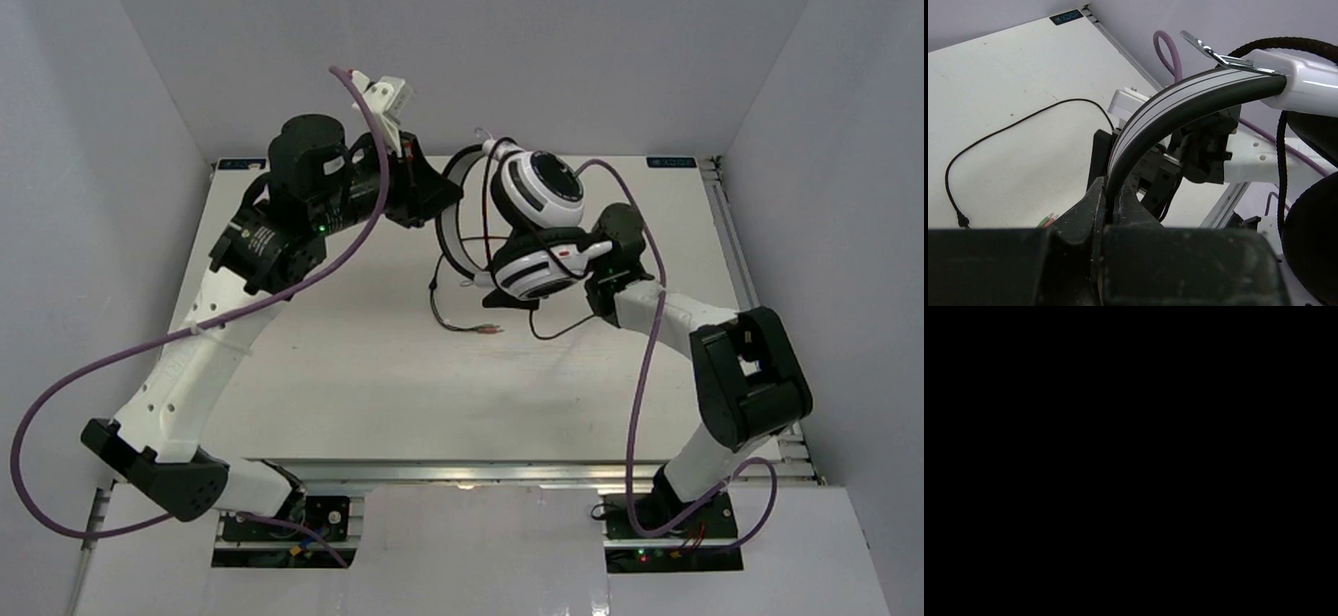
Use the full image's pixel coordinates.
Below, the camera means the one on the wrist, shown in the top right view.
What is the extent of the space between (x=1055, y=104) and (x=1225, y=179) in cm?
43.5

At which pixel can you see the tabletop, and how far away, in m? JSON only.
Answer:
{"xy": [1022, 126], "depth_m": 0.580}

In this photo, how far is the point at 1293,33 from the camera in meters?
0.587

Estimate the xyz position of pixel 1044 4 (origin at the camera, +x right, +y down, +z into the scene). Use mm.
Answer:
(-240, -402, 713)

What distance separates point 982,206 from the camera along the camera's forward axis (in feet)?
1.586

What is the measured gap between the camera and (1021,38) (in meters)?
0.679

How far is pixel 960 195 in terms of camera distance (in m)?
0.475

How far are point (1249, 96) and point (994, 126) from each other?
569mm

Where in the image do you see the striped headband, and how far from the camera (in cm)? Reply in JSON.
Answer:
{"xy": [1184, 103], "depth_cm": 10.0}

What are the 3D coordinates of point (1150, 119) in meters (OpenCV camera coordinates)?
(0.007, -0.013, 0.107)

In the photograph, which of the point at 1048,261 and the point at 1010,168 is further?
the point at 1010,168

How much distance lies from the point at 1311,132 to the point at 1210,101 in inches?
2.38

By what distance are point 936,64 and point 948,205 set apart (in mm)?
314

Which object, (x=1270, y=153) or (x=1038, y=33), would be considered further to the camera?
(x=1038, y=33)

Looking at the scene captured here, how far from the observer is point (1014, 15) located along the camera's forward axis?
66.7 centimetres

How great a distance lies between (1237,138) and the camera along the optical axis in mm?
366

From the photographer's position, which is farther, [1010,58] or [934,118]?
[1010,58]

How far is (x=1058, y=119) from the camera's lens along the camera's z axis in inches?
24.60

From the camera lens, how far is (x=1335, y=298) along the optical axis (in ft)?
0.492
